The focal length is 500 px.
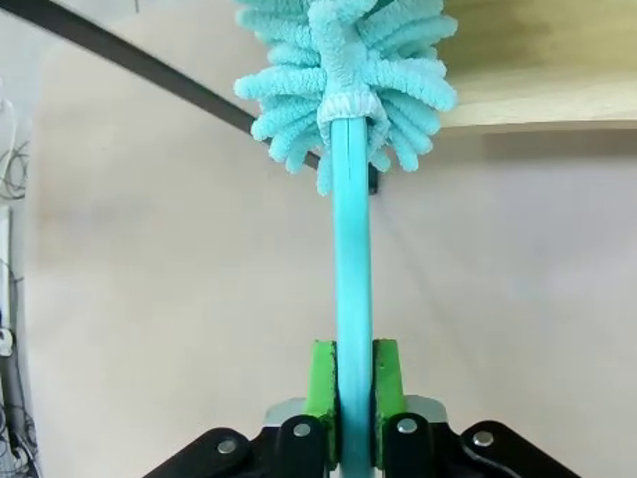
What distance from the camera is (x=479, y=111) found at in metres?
0.199

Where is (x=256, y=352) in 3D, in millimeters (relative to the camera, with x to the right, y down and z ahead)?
(-52, 96, 420)

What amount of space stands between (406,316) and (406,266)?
37mm

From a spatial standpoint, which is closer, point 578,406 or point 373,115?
point 373,115

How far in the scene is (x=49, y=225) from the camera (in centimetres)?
54.1

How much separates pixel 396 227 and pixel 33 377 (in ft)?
1.601

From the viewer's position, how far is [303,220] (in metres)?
0.406

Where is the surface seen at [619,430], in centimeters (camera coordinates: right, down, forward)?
(21.4, 13.7, 29.8)

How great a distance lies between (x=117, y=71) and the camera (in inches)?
19.87

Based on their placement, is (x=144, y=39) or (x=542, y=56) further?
(x=144, y=39)

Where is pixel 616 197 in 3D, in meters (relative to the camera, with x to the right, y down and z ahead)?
(0.208, -0.028, 0.309)

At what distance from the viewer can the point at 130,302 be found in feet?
1.578

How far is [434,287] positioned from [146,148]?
0.308 meters

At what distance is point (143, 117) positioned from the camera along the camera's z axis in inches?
19.02

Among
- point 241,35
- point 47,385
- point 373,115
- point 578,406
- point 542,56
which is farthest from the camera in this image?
point 47,385

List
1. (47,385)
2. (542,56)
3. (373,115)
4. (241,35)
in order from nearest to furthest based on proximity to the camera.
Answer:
(373,115), (542,56), (241,35), (47,385)

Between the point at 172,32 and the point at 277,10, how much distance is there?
1.295 ft

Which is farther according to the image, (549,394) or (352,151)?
(549,394)

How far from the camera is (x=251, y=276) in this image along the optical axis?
424 mm

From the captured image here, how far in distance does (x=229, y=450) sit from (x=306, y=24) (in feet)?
0.368

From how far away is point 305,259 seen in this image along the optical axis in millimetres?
405

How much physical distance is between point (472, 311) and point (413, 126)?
0.794 ft

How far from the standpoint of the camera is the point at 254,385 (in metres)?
0.420
